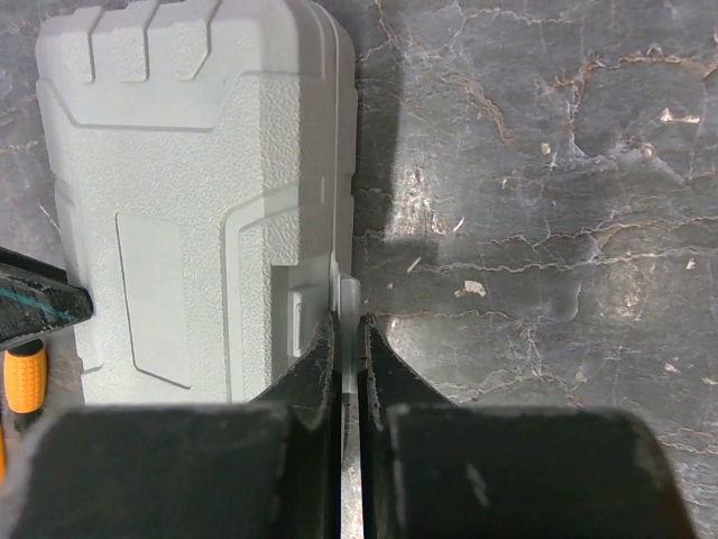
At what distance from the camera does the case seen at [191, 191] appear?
~14.2cm
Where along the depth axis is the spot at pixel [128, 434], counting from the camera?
~3.3cm
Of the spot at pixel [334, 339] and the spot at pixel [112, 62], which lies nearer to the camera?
the spot at pixel [334, 339]
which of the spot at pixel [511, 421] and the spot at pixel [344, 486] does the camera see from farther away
the spot at pixel [344, 486]
